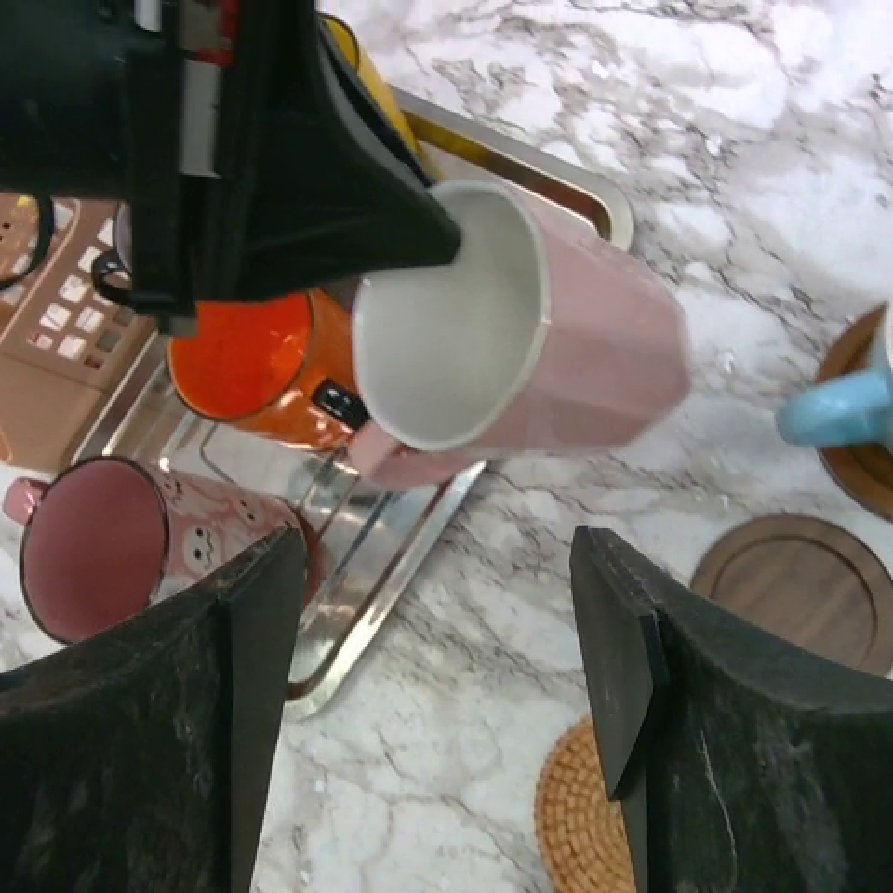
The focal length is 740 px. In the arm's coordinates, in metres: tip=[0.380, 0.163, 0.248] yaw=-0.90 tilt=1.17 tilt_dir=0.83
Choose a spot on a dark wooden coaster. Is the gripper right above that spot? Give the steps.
Dark wooden coaster: at (795, 575)
Spot straight below the gripper: (609, 603)
Offset right in the image ≈ 0.086 m
Offset up in the image ≈ 0.010 m
Image right, in the arm's axes = (cos(yaw), sin(yaw)) = (cos(-0.90), sin(-0.90)) = (0.622, -0.783)
Image up, in the arm's axes = (-sin(yaw), cos(yaw)) = (0.783, 0.622)
Move = offset right × image right + offset up × image up = 0.086 × (0.622, -0.783) + 0.010 × (0.783, 0.622) = (0.061, -0.061) m
Goal = tip + move = (0.380, 0.163) + (0.061, -0.061) = (0.441, 0.102) m
Distance to move = √(0.061² + (-0.061)²) = 0.086 m
Lined up (within 0.02 m)? 0.086 ≥ 0.02, so no
